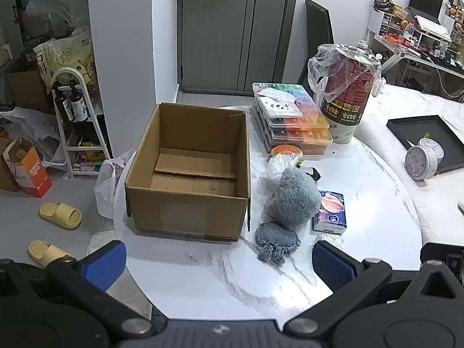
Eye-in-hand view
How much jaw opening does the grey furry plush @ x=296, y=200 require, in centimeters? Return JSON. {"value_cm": 6.8}
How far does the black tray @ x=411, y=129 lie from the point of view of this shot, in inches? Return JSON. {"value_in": 45.2}
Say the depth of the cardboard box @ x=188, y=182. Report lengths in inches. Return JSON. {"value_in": 18.9}
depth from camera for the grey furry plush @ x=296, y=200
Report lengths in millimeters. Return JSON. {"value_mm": 385}
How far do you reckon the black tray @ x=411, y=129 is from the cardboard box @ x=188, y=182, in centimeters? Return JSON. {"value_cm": 121.6}
